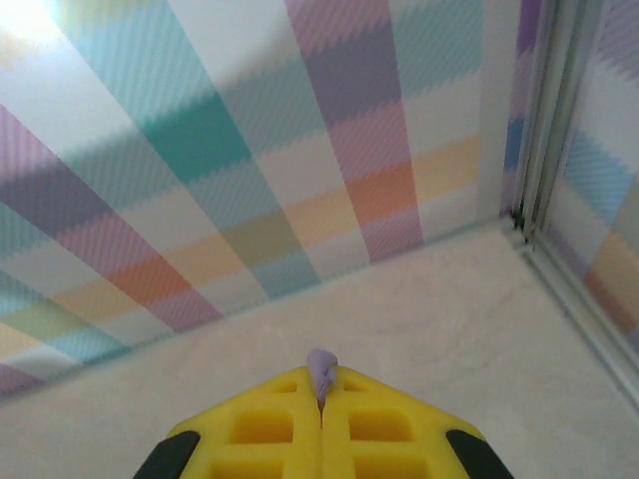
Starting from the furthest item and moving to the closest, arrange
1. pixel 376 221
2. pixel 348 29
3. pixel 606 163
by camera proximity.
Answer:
pixel 376 221
pixel 606 163
pixel 348 29

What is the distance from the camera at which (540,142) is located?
0.478 meters

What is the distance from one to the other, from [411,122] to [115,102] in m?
0.308

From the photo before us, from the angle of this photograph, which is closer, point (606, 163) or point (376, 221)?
point (606, 163)

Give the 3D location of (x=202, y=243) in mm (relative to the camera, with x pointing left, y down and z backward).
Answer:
(149, 4, -520)

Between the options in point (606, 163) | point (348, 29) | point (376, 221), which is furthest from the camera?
point (376, 221)

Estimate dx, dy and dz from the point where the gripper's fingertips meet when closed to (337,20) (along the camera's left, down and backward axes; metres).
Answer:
(-0.019, -0.232, -0.255)

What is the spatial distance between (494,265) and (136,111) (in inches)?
19.22

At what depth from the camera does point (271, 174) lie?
45.9 centimetres

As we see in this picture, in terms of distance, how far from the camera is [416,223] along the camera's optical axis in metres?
0.583

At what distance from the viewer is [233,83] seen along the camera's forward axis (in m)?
0.370

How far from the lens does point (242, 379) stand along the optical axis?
0.561 metres

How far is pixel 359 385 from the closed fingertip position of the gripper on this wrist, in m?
0.016

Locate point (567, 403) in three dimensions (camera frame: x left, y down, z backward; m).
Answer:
(-0.281, 0.181, -0.432)

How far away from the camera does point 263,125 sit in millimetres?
409

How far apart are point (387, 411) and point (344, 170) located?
426mm

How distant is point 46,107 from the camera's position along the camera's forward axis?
0.349 meters

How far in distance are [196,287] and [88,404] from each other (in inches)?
10.23

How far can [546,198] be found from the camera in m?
0.551

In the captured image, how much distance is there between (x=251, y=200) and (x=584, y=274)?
0.465 m

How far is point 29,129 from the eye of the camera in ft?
1.182

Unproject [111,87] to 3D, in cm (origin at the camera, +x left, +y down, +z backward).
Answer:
(18.2, -13.8, -34.8)

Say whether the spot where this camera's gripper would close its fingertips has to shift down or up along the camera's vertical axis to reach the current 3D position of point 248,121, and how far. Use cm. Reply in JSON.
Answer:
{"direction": "up", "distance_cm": 15.8}

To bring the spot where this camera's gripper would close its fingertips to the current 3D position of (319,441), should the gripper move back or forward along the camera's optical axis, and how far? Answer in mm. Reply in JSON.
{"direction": "back", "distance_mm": 32}

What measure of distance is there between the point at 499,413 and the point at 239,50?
0.472 m

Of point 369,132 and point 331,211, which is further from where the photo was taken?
point 331,211
